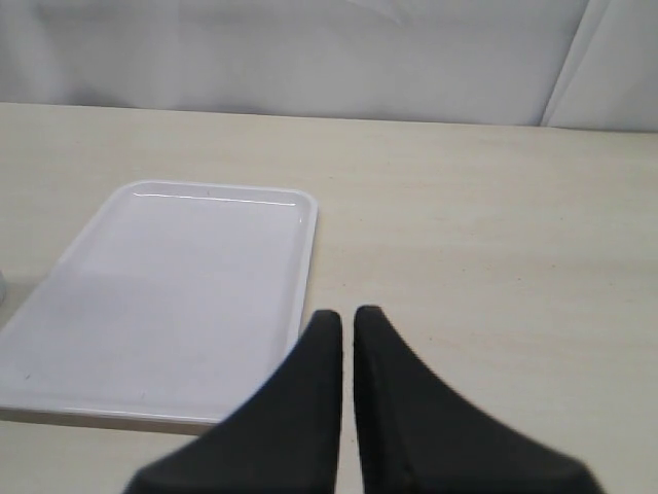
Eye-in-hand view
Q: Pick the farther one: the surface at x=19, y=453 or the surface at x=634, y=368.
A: the surface at x=634, y=368
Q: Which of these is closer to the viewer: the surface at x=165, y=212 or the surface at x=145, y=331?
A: the surface at x=145, y=331
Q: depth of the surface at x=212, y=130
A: 0.666 metres
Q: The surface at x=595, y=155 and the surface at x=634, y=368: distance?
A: 0.358 metres
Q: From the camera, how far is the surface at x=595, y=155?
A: 0.656 metres
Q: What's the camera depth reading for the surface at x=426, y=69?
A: 0.657 metres
